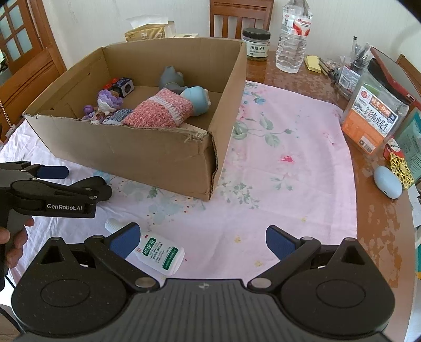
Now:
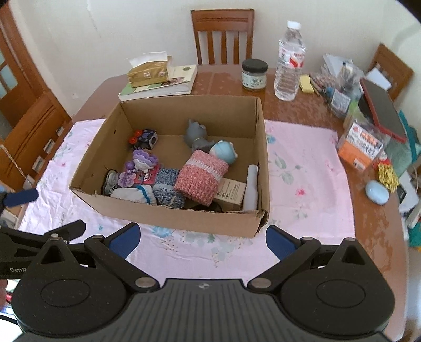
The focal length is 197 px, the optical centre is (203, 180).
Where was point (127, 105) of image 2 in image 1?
[108, 50]
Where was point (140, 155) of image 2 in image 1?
[103, 95]
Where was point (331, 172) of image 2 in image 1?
[331, 146]
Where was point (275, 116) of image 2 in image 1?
[271, 83]
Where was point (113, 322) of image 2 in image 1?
on the gripper
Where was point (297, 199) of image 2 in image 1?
[281, 165]
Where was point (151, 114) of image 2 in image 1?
[130, 60]
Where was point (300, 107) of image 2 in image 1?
[303, 80]
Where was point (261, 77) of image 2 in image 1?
[261, 44]
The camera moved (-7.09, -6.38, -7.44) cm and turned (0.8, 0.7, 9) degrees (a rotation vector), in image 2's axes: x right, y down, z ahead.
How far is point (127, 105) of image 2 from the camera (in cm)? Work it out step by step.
Match in image 1: (108, 50)
Lens distortion: too large to triangulate
Depth ~ 36.5 cm
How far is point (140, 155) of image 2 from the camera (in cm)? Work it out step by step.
Match in image 1: (103, 95)
Lens distortion: too large to triangulate
Depth ~ 34.6 cm
